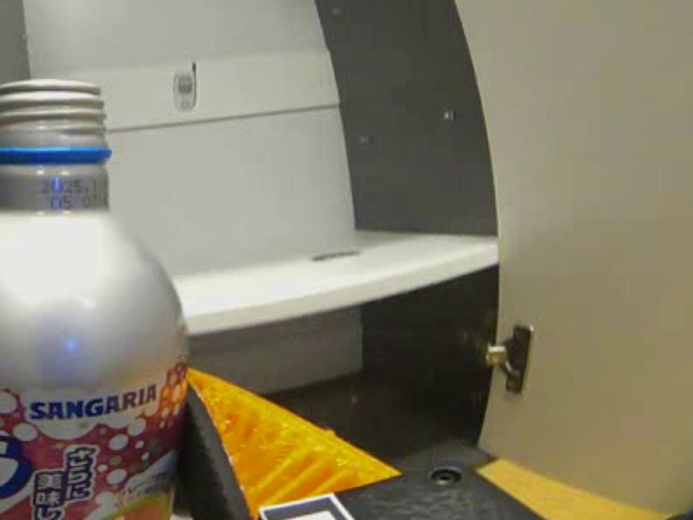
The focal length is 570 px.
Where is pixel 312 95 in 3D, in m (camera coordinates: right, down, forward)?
(-0.032, -0.200, 0.594)

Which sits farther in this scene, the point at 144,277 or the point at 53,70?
the point at 53,70

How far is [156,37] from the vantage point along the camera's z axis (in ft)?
1.697

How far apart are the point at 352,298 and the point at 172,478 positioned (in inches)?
8.83

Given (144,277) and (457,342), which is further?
(457,342)

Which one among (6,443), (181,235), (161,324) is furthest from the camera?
(181,235)

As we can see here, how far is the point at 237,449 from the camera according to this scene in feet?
0.377

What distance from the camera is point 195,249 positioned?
55.3 centimetres

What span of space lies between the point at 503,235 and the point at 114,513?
0.350 metres

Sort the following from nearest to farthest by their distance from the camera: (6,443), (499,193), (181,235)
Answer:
(6,443) → (499,193) → (181,235)

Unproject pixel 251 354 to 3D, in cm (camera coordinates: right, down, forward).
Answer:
(-9.2, 11.1, 57.8)

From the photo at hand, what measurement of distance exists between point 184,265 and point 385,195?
0.218 meters

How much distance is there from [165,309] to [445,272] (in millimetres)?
288

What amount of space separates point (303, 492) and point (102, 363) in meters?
0.049

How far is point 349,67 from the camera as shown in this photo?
22.77 inches

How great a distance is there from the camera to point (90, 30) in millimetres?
485

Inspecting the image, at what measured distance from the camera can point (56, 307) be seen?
0.087 metres

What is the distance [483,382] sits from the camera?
1.440ft

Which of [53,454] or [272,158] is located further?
[272,158]

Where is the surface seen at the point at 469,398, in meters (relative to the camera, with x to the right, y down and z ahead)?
(0.115, 0.132, 0.460)

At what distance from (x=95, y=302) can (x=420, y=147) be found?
43.7 cm

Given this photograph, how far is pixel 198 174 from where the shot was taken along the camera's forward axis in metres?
0.543

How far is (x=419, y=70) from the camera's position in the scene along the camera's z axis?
0.464 metres
